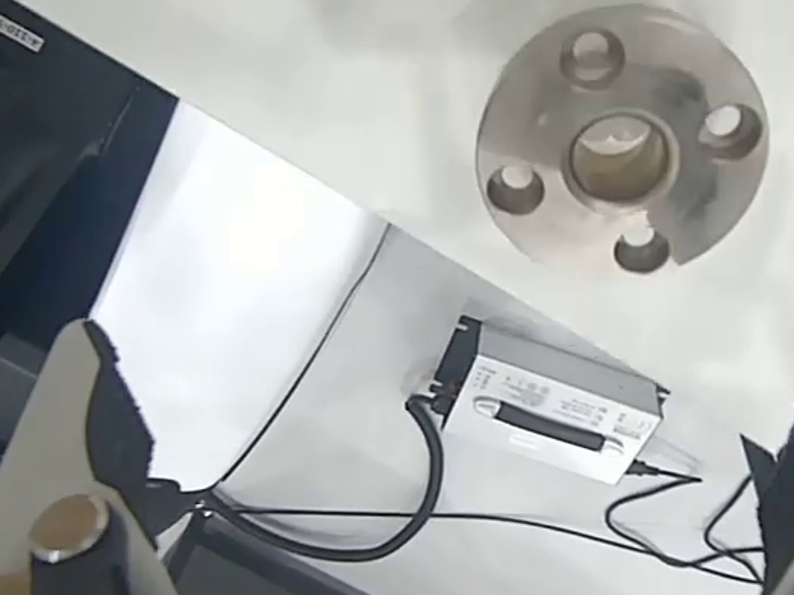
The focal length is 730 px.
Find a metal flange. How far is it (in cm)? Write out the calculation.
Position in the image: (541, 121)
Opposite edges: (484, 112), (765, 166)
Size in the image = √((765 − 484)² + (166 − 112)²) = 286 px
Physical size ≈ 5.5 cm
Distance from the camera = focal length × physical size ÷ size in the image = 730 × 5.5 ÷ 286 = 14.0 cm
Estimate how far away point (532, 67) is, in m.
0.137
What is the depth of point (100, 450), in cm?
9.2
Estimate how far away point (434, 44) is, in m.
0.154
